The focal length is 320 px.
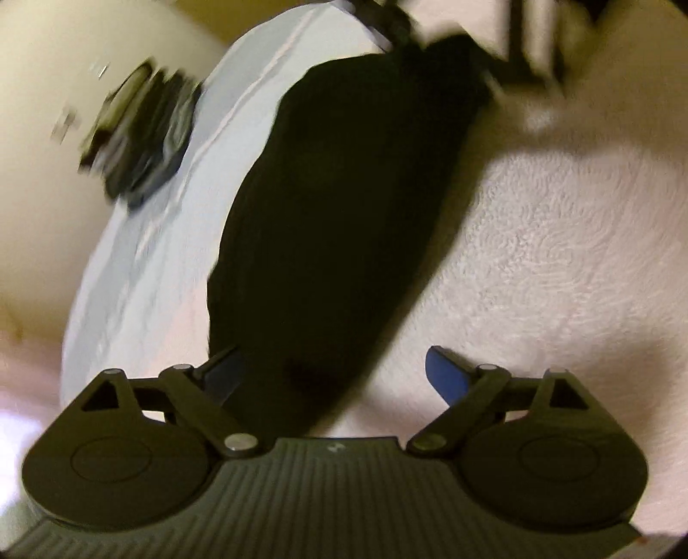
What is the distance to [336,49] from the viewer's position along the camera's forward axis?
0.324 m

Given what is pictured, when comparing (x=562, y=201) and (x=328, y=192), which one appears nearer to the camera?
(x=562, y=201)

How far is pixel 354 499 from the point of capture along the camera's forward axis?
0.047 m

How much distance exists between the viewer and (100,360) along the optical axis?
0.528 m

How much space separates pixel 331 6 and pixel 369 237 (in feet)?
1.705

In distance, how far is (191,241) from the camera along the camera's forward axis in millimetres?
361

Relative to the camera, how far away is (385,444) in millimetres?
63

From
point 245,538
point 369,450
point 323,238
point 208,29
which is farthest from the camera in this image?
point 208,29

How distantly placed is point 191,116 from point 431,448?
82.7cm

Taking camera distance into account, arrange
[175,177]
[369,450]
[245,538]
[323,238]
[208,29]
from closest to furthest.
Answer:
[245,538], [369,450], [323,238], [175,177], [208,29]

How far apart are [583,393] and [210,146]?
54.0 cm

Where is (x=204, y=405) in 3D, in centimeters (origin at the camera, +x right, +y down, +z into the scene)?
(-3.7, 3.4, 7.6)

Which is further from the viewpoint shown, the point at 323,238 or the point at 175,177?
the point at 175,177

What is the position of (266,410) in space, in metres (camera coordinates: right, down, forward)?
(-0.048, 0.082, 0.188)

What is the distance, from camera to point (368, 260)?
184 mm

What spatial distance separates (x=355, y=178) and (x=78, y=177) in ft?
6.330

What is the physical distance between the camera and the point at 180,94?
63.7 cm

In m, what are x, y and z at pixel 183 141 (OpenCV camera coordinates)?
(-0.347, -0.305, 0.592)

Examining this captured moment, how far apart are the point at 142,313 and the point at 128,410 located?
423mm

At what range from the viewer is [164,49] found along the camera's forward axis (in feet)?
4.032

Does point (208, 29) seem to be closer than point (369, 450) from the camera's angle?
No

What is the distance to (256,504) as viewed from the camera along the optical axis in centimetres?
4.4

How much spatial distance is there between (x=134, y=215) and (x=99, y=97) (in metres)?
1.241
